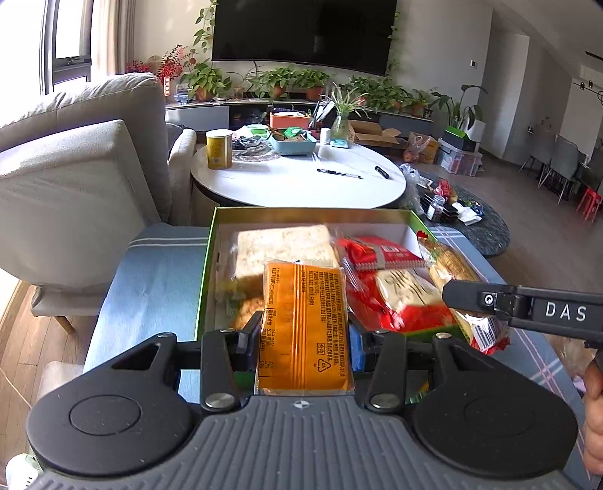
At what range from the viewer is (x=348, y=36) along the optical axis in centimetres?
190.1

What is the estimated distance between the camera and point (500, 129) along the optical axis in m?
3.074

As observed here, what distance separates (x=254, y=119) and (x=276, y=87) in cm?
31.6

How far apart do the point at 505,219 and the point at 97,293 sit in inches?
101.39

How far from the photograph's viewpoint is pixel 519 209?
2.108 metres

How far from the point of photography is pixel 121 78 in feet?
1.108

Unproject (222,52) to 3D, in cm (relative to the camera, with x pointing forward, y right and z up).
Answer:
(177.5, -62.0, 160.0)

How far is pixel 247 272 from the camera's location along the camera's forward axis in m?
0.265

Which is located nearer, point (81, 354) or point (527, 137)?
point (81, 354)

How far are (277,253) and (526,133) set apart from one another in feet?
15.666

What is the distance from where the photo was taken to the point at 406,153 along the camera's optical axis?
236.2 centimetres

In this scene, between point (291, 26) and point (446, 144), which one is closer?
point (291, 26)

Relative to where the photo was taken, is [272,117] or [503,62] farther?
[503,62]

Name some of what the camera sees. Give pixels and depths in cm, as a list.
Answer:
- orange packet (304,324): 12.4 cm
- bread slab (286,245): 28.7 cm
- blue striped cloth (151,271): 32.5 cm
- green box (206,271): 24.8 cm

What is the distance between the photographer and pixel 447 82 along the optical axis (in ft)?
7.738

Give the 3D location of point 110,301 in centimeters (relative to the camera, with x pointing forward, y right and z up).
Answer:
(27.7, -22.6, -5.8)

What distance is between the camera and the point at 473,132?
2.486 meters

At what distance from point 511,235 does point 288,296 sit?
2.192 m
